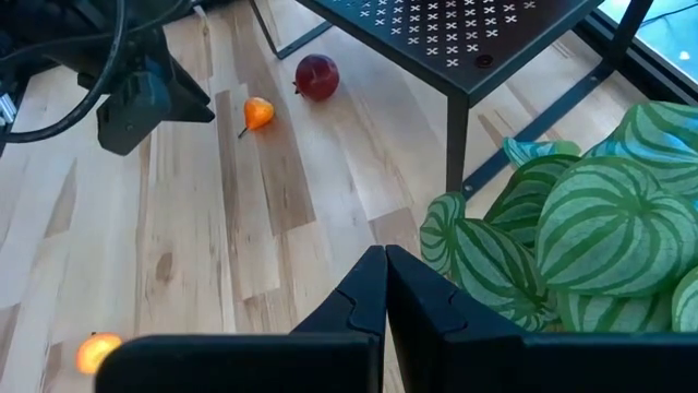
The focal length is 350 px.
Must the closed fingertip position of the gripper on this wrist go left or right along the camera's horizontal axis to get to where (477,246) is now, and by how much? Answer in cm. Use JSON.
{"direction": "right", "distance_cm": 5.7}

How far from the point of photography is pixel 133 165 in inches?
16.52

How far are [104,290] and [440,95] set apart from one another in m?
0.386

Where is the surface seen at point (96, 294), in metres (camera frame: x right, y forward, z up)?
(-0.249, 0.336, -0.093)

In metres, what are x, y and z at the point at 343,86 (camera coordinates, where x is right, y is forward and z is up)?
(-0.016, 0.411, 0.127)

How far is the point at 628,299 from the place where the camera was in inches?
5.68

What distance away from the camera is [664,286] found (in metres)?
0.135

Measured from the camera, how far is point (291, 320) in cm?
28.5

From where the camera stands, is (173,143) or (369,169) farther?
(173,143)

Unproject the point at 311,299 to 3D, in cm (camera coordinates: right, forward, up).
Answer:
(-3.7, 29.0, -8.4)

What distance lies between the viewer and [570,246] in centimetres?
14.9

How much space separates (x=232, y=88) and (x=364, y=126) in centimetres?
19.6

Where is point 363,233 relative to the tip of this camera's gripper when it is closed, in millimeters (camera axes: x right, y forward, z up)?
(-4, 202, -13)

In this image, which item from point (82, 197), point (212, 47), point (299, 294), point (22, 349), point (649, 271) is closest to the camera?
point (649, 271)

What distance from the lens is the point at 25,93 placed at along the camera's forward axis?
1.835 ft

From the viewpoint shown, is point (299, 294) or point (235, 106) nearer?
point (299, 294)

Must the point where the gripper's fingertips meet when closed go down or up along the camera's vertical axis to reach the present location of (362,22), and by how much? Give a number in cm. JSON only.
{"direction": "up", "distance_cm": 13.5}

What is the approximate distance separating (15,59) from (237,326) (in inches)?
9.64

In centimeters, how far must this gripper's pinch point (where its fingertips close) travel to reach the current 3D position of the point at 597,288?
9.9

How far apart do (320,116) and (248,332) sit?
0.759 feet

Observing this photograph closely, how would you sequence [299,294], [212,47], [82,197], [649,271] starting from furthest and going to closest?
1. [212,47]
2. [82,197]
3. [299,294]
4. [649,271]

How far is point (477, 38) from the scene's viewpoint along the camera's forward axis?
20.5 cm

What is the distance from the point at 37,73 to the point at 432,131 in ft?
2.181

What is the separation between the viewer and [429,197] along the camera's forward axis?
0.315 metres

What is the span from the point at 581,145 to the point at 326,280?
0.250 m

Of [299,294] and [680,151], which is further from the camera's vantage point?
[299,294]

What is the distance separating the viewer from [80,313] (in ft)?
1.080
